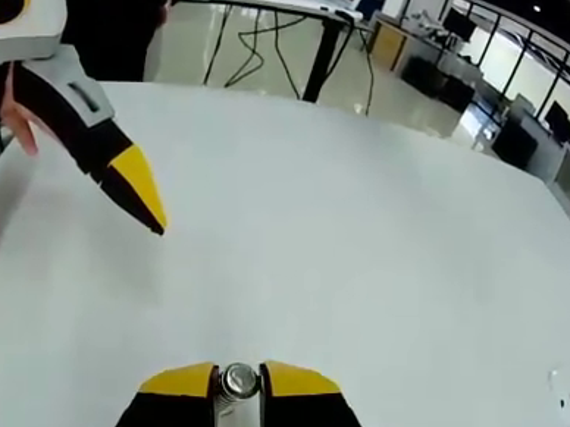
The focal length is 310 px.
What's the range from the camera to point column 244, row 113 (cm)? Number only. 37.8
How far into the scene is point column 107, row 253, counting from the camera (cm)? Number only. 18.6
What's the spatial distance between the end pin at column 240, row 382 and point column 472, row 212 (cm)? Number only. 40.8
Which is closer to where the photo was taken from, the end pin at column 240, row 382 or point column 472, row 212? end pin at column 240, row 382
Between point column 96, row 354 and point column 97, row 229, which is nearer the lens? point column 96, row 354
How far off is point column 244, row 113 from point column 107, row 253 (cm)? Number only. 25.6
Kindly provide the distance between point column 97, row 229 and point column 96, row 354. (Unit: cm) Number only. 9.6
Which object has the greater depth, point column 5, row 69 or point column 204, row 170? point column 204, row 170
